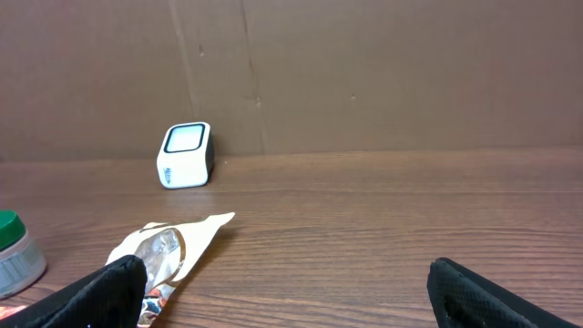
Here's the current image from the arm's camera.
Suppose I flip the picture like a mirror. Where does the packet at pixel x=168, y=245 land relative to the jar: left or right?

Left.

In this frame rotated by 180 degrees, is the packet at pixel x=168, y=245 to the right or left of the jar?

Left.

